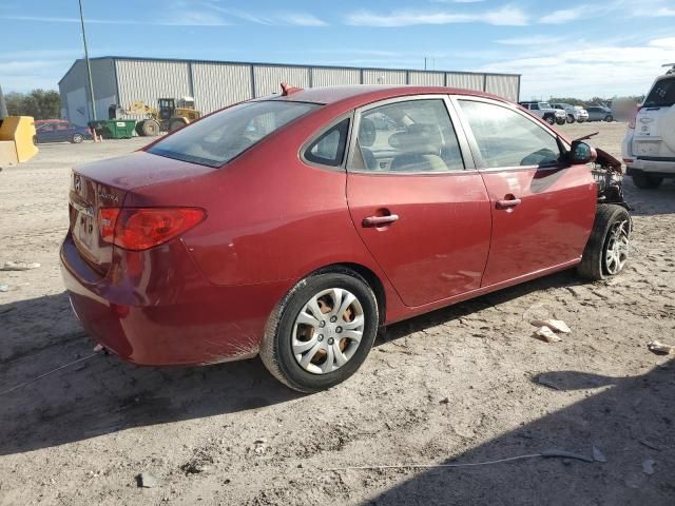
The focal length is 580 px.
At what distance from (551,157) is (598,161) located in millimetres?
940

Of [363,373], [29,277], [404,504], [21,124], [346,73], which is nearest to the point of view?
[404,504]

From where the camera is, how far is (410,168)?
3477 mm

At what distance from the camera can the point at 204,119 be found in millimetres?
4020

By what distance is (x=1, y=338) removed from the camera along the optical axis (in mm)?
4012

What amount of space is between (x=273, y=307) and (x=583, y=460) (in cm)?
161

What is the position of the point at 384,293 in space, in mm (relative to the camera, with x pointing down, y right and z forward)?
(238, 275, 3387)

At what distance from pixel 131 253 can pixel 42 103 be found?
74.7 meters

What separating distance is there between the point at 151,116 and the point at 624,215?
40330 mm

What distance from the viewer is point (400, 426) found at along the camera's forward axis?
292 cm

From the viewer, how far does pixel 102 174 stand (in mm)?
3057

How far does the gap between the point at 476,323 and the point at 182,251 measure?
7.81 feet

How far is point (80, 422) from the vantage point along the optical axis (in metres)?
3.01

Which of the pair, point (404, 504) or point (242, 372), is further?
point (242, 372)

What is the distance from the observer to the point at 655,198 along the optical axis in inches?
358

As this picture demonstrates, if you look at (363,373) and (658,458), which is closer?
(658,458)

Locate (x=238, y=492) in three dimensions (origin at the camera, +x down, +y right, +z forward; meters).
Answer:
(1.02, -0.42, 2.46)

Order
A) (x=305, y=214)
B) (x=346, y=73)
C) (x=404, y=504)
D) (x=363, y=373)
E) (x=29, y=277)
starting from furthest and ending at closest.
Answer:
(x=346, y=73) > (x=29, y=277) > (x=363, y=373) > (x=305, y=214) > (x=404, y=504)

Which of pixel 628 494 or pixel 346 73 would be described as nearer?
pixel 628 494

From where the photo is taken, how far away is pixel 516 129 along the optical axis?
4152 millimetres

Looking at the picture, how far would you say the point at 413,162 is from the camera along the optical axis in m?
3.51

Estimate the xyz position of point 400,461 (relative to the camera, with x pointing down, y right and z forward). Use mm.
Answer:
(955, 288, 2648)

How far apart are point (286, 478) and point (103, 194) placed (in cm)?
161
